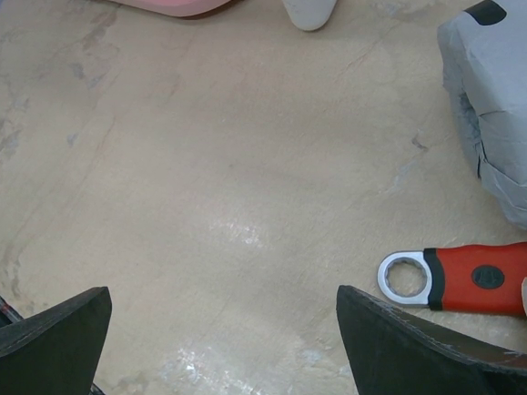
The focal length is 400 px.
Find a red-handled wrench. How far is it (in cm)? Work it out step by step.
Location: (475, 273)
Edge pixels: (483, 246), (483, 312)
Size in pixels = 312 - 246 = 66 px
Actual size: about 3.4 cm
Distance from the camera = focal length * actual size / size in pixels = 400 * 3.4 / 66 = 20.6 cm
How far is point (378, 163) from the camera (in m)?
0.26
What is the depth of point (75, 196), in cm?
39.8
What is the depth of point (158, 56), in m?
0.40
